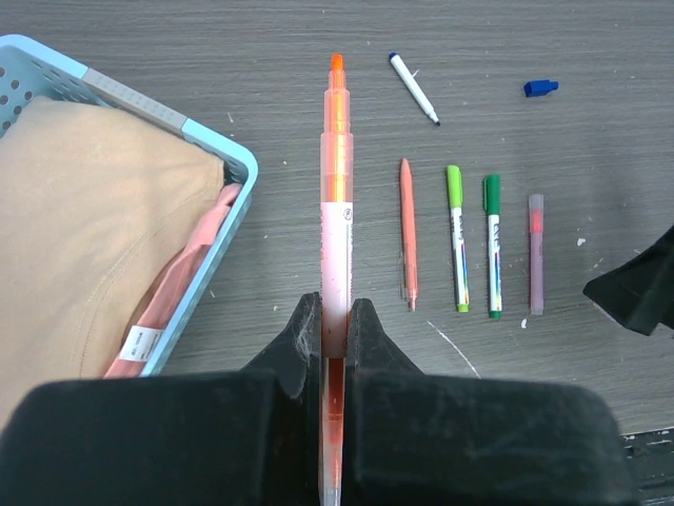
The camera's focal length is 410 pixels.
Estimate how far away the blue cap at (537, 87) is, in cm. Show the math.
Physical span ≈ 3.5 cm
Endpoints: (525, 89), (558, 86)
Span in pixels = √((558 − 525)² + (89 − 86)²) = 33 px
Depth = focal length × physical span / span in pixels = 410 × 3.5 / 33 = 43.5 cm
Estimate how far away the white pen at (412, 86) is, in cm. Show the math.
Physical span ≈ 8.7 cm
Endpoints: (390, 53), (438, 125)
Span in pixels = √((438 − 390)² + (125 − 53)²) = 87 px
Depth = focal length × physical span / span in pixels = 410 × 8.7 / 87 = 41.0 cm
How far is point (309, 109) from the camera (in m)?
0.400
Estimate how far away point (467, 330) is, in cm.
38.9
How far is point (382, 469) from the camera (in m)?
0.031
